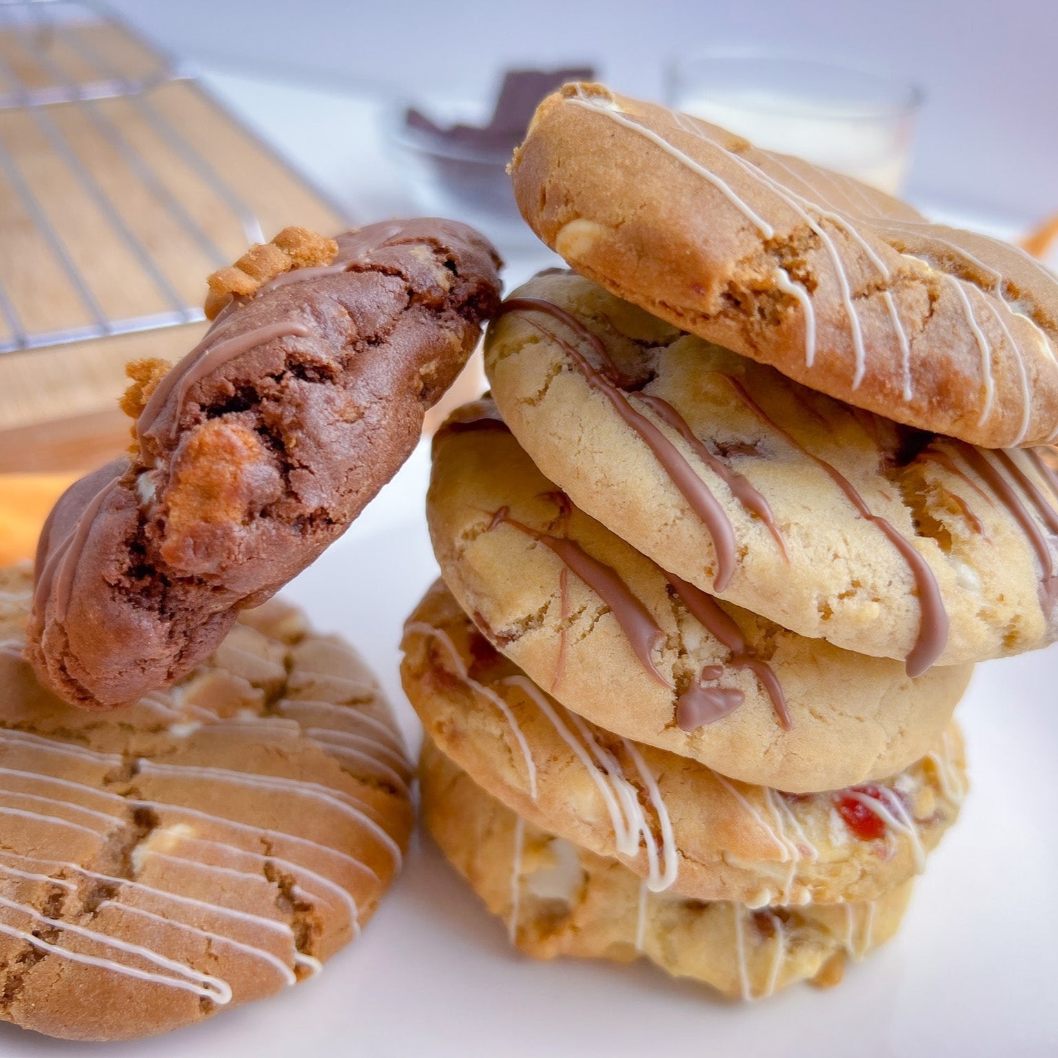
* **depth offset the glass of milk near column 804, row 109 relative to the cookie crumb near column 268, row 266 (meters):** 0.212
* **closest to lens, the surface at column 9, row 643 or the surface at column 406, row 576:** surface at column 9, row 643
* **the pale cookie with white drizzle near column 667, row 786 distance from lens (meters):** 0.253
* **lens-to-surface at column 863, row 475 distance (meters):** 0.239
